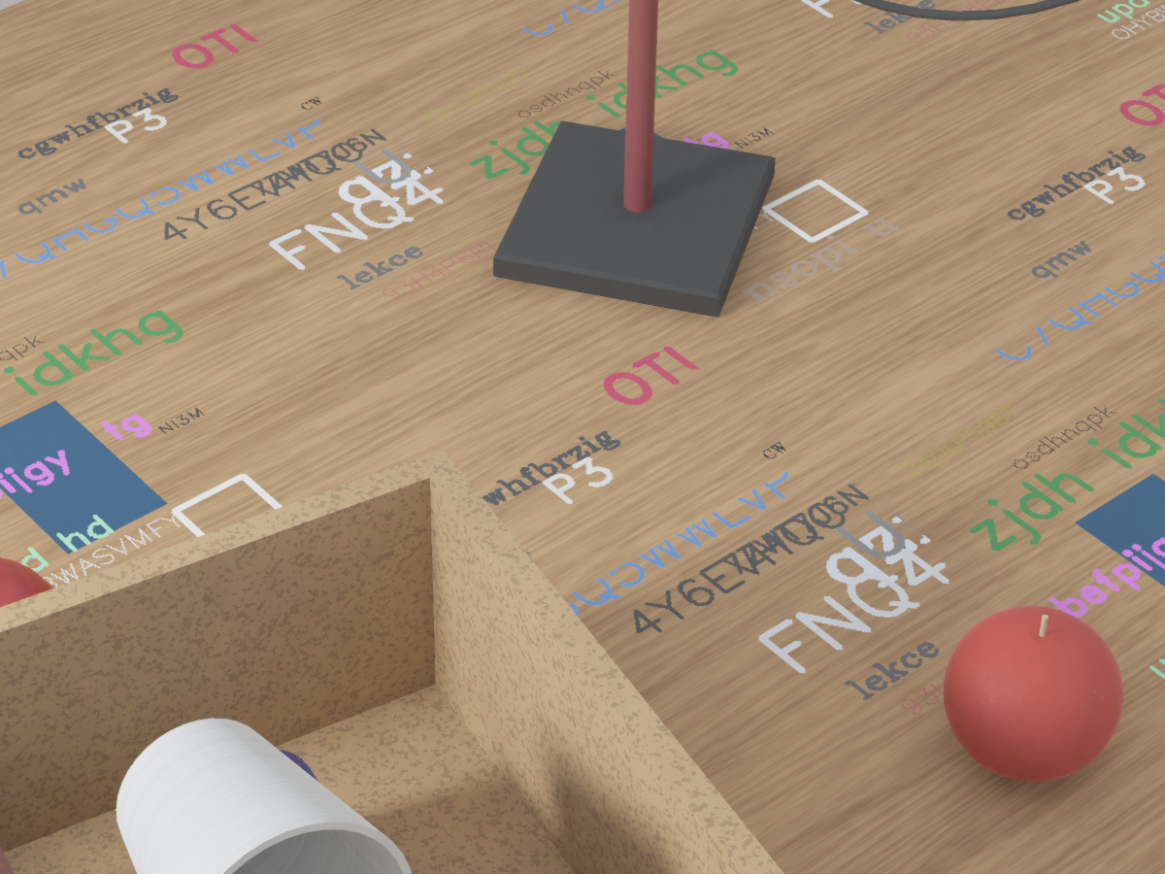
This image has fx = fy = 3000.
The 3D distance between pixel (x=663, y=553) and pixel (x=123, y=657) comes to 27.7 centimetres.
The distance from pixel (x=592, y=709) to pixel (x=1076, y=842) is 22.7 centimetres.
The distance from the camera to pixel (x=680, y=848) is 108.2 centimetres.
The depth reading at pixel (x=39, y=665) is 114.3 centimetres.
